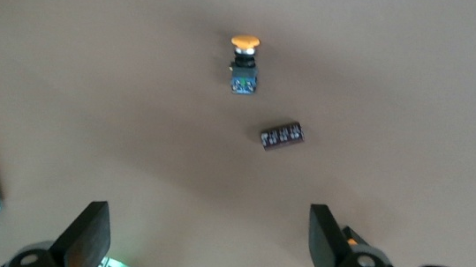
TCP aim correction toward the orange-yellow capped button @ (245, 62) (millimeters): 27 right and 60 up
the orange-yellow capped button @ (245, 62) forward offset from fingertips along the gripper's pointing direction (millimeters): 327
